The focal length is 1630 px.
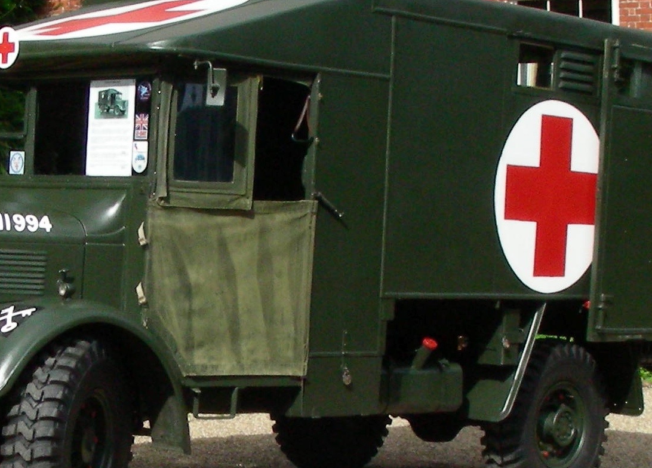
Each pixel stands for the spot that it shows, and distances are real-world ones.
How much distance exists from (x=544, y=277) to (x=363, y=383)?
134cm

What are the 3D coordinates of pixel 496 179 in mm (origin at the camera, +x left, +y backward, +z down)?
(-861, -8286, -275)

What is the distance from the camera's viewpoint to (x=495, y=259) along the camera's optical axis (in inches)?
327

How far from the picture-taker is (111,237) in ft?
22.9

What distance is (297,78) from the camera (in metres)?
7.36

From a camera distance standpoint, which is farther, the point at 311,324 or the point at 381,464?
the point at 381,464

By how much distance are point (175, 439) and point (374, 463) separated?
3.37 meters

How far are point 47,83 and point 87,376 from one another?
149 centimetres

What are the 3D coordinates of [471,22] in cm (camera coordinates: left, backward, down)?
(-72, -812, -105)

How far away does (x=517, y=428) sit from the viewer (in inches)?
331

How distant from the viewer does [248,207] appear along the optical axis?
7.21 m

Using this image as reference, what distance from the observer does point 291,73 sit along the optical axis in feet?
24.0

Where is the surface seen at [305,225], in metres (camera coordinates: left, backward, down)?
(0.09, -7.42, -0.04)

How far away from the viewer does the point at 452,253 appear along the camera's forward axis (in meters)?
8.09

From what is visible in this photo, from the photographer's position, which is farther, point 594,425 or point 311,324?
point 594,425

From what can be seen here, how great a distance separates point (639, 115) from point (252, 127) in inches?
110

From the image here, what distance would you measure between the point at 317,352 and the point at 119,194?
1.21m

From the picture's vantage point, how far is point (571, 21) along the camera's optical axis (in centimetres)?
873

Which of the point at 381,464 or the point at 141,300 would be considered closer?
the point at 141,300

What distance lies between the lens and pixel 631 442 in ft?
36.5

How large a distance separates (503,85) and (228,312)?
2022mm
